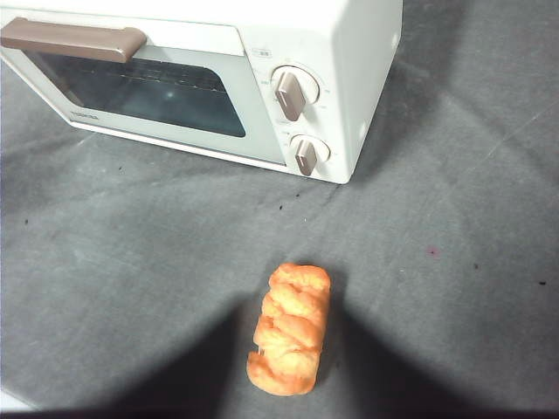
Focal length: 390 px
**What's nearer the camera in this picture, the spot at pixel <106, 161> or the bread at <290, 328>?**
the bread at <290, 328>

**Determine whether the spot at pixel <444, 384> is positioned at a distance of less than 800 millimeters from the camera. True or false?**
true

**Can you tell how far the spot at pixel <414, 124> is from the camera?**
43.5 centimeters

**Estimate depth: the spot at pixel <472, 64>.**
45.8 centimeters

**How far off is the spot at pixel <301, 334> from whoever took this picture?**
31.8 centimeters

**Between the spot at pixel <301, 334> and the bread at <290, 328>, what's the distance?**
1.0 centimeters

